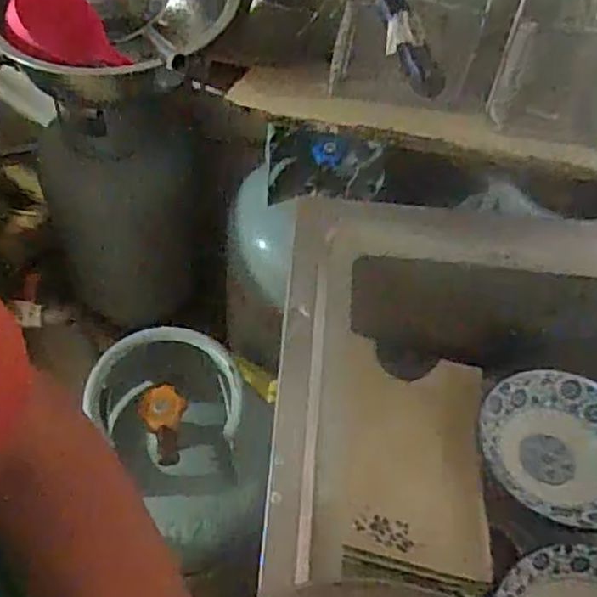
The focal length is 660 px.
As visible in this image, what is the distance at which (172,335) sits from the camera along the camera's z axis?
2.610 feet

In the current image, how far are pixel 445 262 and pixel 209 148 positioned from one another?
2.391 ft

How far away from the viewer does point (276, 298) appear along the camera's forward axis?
1229 millimetres

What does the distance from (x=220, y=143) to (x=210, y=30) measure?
290 millimetres

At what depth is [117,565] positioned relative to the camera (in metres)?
0.335

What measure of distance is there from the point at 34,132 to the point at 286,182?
2.490 feet

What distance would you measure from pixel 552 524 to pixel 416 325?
0.271 meters

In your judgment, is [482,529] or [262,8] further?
[262,8]

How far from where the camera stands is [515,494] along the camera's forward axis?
33.07 inches

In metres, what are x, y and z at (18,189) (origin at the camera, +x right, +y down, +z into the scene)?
(-0.733, -0.285, 1.634)

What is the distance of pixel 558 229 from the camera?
0.837m

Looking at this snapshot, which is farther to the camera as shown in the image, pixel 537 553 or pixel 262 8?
pixel 262 8

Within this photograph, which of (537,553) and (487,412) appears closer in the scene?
(537,553)

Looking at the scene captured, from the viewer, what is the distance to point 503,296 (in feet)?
2.746

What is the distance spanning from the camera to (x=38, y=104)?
144.1cm

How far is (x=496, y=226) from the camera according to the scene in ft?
2.696

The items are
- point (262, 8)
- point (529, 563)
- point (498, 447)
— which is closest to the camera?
point (529, 563)

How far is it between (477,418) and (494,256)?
21.0cm

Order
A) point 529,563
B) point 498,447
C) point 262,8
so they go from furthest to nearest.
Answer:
point 262,8 → point 498,447 → point 529,563

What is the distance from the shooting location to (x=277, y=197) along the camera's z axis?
1138 mm

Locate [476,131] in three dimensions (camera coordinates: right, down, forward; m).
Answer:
(0.227, -0.221, 0.927)

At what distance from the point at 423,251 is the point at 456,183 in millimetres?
313

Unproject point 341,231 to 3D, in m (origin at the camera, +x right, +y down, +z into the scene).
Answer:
(0.045, -0.077, 0.777)
